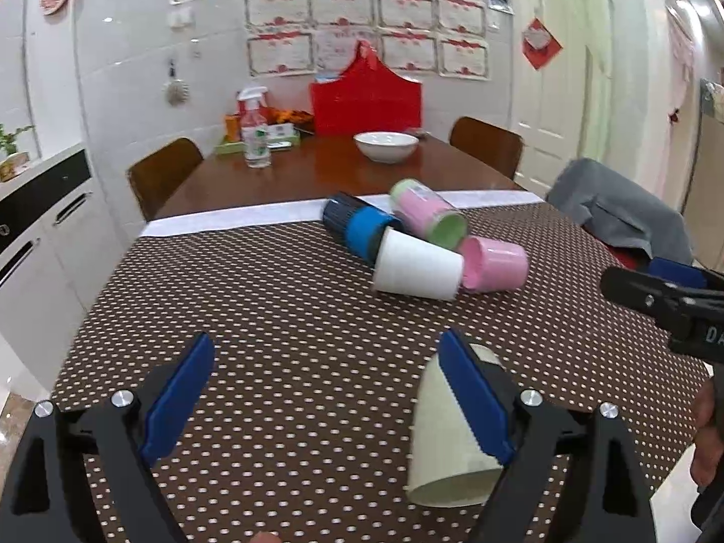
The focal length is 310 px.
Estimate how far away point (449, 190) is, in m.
0.613
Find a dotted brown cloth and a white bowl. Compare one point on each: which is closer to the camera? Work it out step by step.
Dotted brown cloth: pixel (295, 441), depth ~ 21.0 cm
White bowl: pixel (382, 145), depth ~ 74.5 cm
Compare the depths: 21.0 < 74.5
Closer to the camera: dotted brown cloth
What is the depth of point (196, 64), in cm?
105.5
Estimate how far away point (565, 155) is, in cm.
172.7
